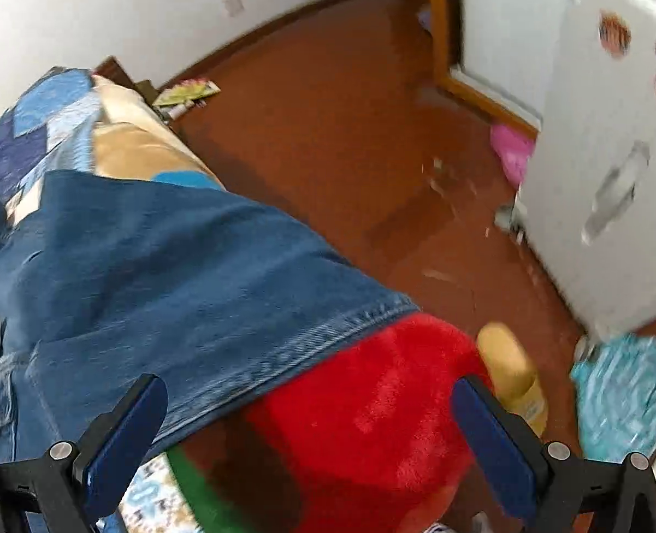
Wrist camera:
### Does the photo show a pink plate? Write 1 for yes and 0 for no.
0

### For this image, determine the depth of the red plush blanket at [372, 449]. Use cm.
Roughly 12.2 centimetres

